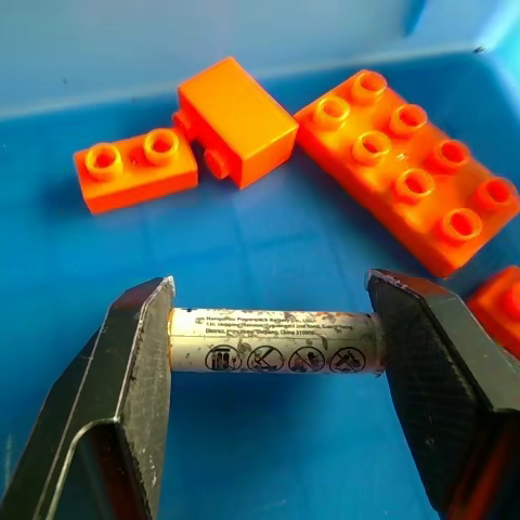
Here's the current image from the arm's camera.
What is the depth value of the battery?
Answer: approximately 0.091m
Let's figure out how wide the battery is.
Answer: approximately 0.013m
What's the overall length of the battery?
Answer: approximately 0.046m
